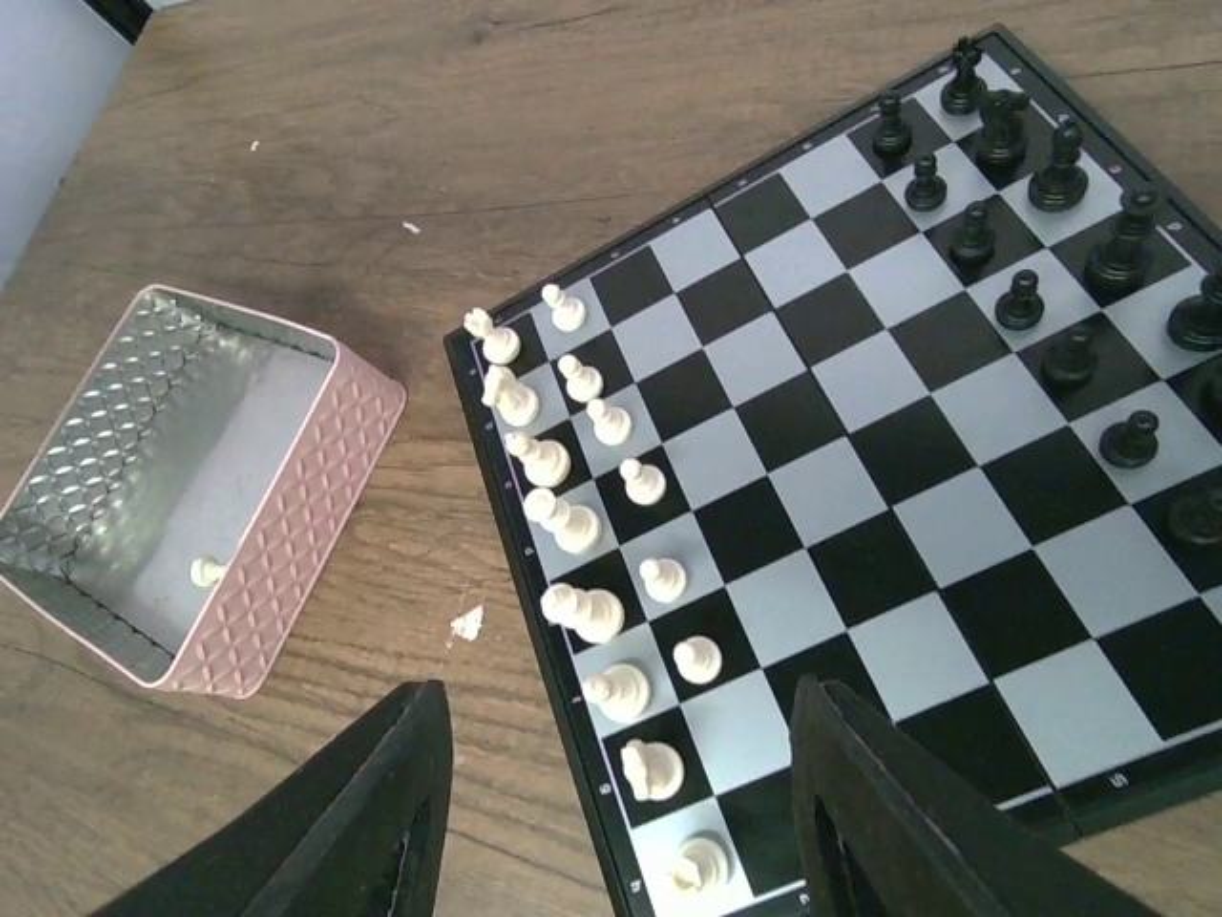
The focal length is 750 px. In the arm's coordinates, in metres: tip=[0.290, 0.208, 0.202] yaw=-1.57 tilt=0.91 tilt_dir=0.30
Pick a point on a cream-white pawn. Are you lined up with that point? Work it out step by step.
Cream-white pawn: pixel (642, 478)
Going straight down, the gripper lands at: (803, 767)
Offset right in the picture ~ -0.048 m
Offset up in the picture ~ 0.101 m
Picture right, in the arm's axes = (cos(yaw), sin(yaw)) = (cos(-1.57), sin(-1.57)) = (0.001, -1.000)
Picture up, in the arm's axes = (-sin(yaw), cos(yaw)) = (1.000, 0.001)
Move = offset right * picture right + offset up * picture up = -0.048 * (0.001, -1.000) + 0.101 * (1.000, 0.001) = (0.101, 0.048) m
New position = tip + move = (0.290, 0.208) + (0.101, 0.048) = (0.391, 0.256) m
Distance to move = sqrt(0.101**2 + 0.048**2) = 0.112 m
Lined up (within 0.02 m)? 0.112 >= 0.02, so no
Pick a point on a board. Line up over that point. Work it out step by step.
Board: pixel (892, 514)
Going straight down, the gripper lands at: (803, 767)
Offset right in the picture ~ 0.038 m
Offset up in the picture ~ 0.081 m
Picture right, in the arm's axes = (cos(yaw), sin(yaw)) = (cos(-1.57), sin(-1.57)) = (0.001, -1.000)
Picture up, in the arm's axes = (-sin(yaw), cos(yaw)) = (1.000, 0.001)
Move = offset right * picture right + offset up * picture up = 0.038 * (0.001, -1.000) + 0.081 * (1.000, 0.001) = (0.081, -0.038) m
New position = tip + move = (0.290, 0.208) + (0.081, -0.038) = (0.371, 0.170) m
Distance to move = sqrt(0.081**2 + (-0.038)**2) = 0.089 m
Lined up before the move (within 0.02 m)? 0.089 >= 0.02, so no
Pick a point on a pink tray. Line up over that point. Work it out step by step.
Pink tray: pixel (214, 447)
Going straight down, the gripper lands at: (803, 767)
Offset right in the picture ~ -0.309 m
Offset up in the picture ~ 0.167 m
Picture right, in the arm's axes = (cos(yaw), sin(yaw)) = (cos(-1.57), sin(-1.57)) = (0.001, -1.000)
Picture up, in the arm's axes = (-sin(yaw), cos(yaw)) = (1.000, 0.001)
Move = offset right * picture right + offset up * picture up = -0.309 * (0.001, -1.000) + 0.167 * (1.000, 0.001) = (0.167, 0.309) m
New position = tip + move = (0.290, 0.208) + (0.167, 0.309) = (0.457, 0.517) m
Distance to move = sqrt(0.167**2 + 0.309**2) = 0.351 m
Lined up before the move (within 0.02 m)? 0.351 >= 0.02, so no
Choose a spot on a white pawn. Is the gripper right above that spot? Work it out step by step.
White pawn: pixel (503, 344)
Going straight down, the gripper lands at: (803, 767)
Offset right in the picture ~ -0.115 m
Offset up in the picture ~ 0.178 m
Picture right, in the arm's axes = (cos(yaw), sin(yaw)) = (cos(-1.57), sin(-1.57)) = (0.001, -1.000)
Picture up, in the arm's axes = (-sin(yaw), cos(yaw)) = (1.000, 0.001)
Move = offset right * picture right + offset up * picture up = -0.115 * (0.001, -1.000) + 0.178 * (1.000, 0.001) = (0.178, 0.115) m
New position = tip + move = (0.290, 0.208) + (0.178, 0.115) = (0.468, 0.323) m
Distance to move = sqrt(0.178**2 + 0.115**2) = 0.212 m
Lined up (within 0.02 m)? 0.212 >= 0.02, so no
